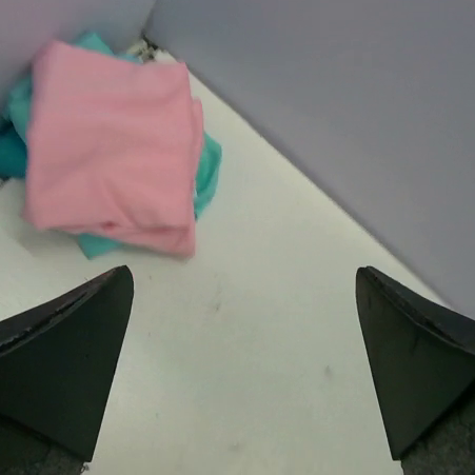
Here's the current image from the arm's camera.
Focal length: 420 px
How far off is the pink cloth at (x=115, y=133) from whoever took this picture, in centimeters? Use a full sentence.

The distance between the lens and the pink cloth at (x=115, y=133) is 41.8 cm.

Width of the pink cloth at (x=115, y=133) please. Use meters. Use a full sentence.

Side to side, the width of the pink cloth at (x=115, y=133) is about 0.181 m.

